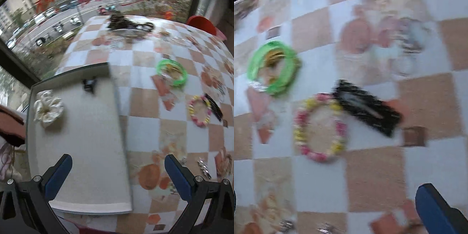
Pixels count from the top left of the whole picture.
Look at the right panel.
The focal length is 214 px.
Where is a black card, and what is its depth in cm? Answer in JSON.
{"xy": [367, 107], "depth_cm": 21.8}
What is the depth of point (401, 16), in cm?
22.4
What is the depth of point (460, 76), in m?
0.187
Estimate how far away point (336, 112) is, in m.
0.224
